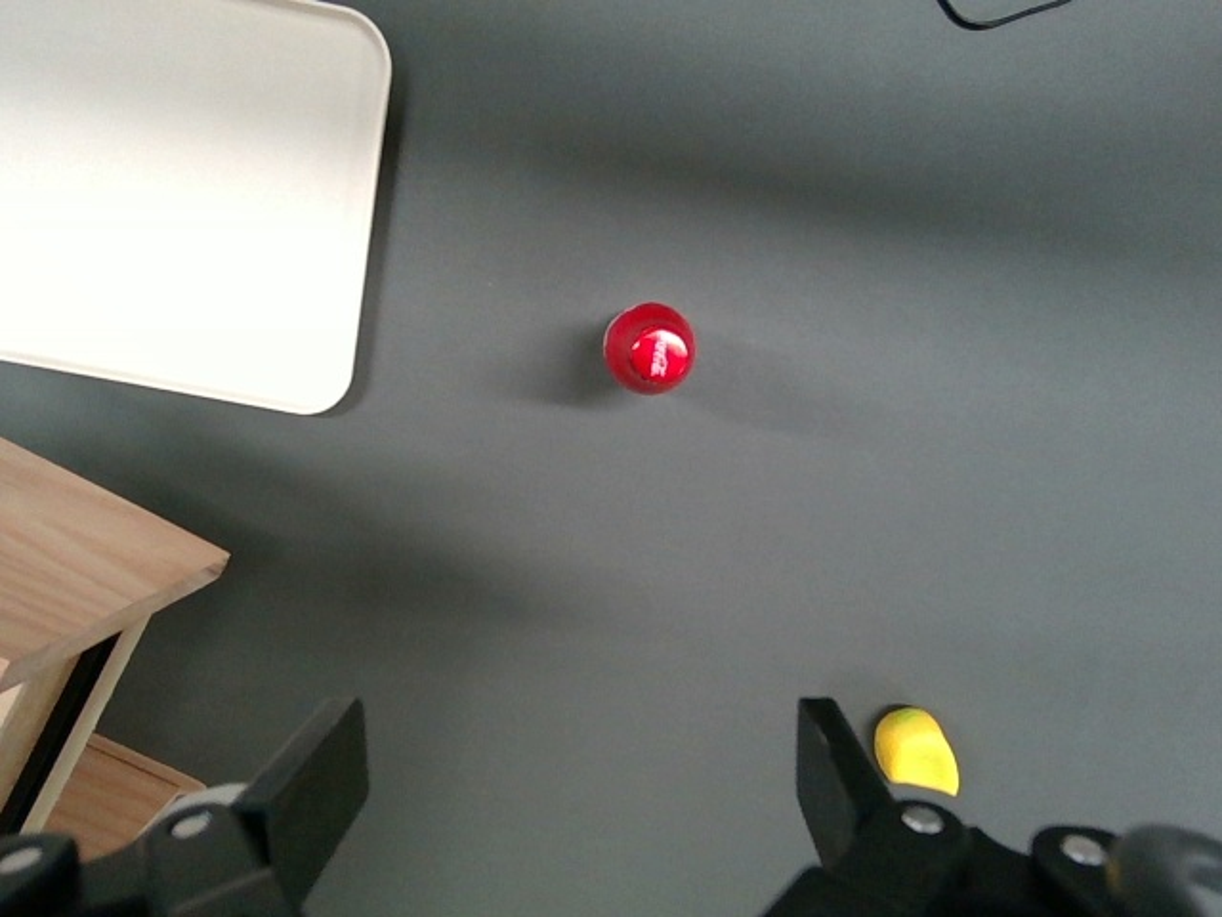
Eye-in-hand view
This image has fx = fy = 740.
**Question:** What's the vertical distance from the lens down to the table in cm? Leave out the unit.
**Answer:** 53.6

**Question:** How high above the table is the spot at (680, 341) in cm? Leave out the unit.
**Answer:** 13.2

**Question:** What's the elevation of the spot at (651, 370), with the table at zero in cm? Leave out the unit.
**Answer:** 13.5

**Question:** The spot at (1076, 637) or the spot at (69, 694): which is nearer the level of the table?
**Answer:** spot at (1076, 637)

